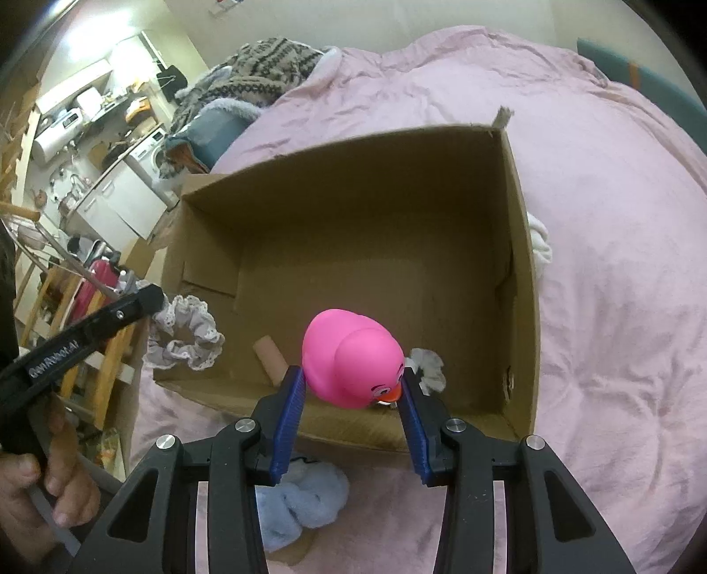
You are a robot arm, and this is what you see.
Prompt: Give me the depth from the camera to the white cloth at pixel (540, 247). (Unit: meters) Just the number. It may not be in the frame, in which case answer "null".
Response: 0.200

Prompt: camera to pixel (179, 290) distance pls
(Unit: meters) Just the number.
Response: 0.223

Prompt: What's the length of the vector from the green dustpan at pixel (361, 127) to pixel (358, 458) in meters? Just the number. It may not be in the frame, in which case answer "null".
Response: null

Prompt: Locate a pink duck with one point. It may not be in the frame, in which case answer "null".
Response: (354, 360)

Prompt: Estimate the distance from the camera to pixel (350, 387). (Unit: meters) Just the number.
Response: 0.103

